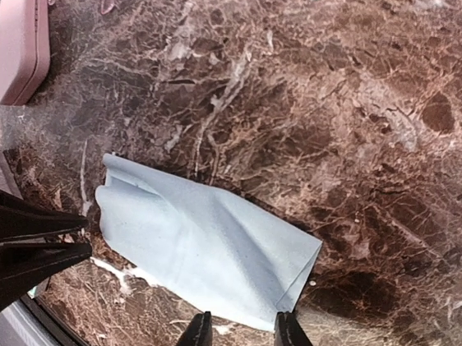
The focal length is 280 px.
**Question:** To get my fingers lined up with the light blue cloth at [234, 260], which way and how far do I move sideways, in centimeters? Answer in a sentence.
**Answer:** The left-right offset of the light blue cloth with respect to the end effector is 0.4 centimetres to the left.

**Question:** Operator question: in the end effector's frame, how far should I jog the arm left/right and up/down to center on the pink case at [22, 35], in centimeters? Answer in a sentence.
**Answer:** Aligning the claw with the pink case at [22, 35] in the gripper's frame takes 18.8 centimetres to the left and 12.8 centimetres up.

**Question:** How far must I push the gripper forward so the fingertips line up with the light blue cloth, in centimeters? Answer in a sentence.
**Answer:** Along the gripper's pointing direction, the light blue cloth lies ahead of the fingertips by 4.0 centimetres.

